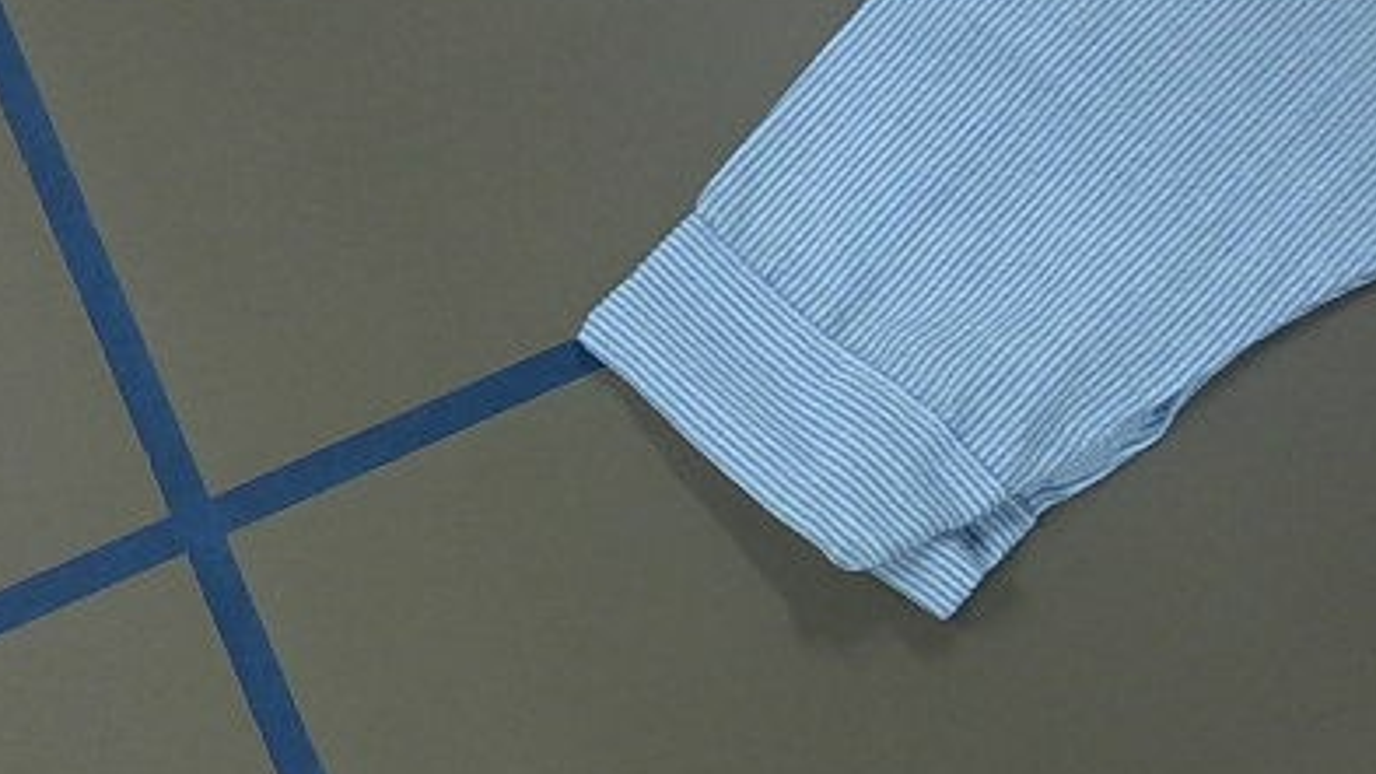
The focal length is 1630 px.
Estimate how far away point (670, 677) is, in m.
0.39
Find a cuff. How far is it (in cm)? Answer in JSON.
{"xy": [810, 425], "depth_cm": 39.4}
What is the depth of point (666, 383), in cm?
39.8
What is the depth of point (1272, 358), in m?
0.41
